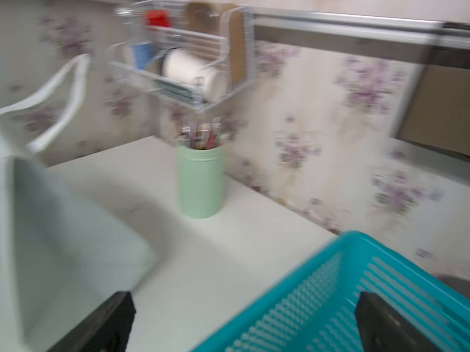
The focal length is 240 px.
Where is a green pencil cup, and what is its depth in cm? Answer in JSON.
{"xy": [199, 163], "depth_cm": 45.9}
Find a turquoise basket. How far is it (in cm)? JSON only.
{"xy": [291, 340], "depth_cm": 33.2}
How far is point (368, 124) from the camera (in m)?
0.482
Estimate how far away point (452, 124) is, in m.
0.331
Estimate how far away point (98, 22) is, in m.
0.641
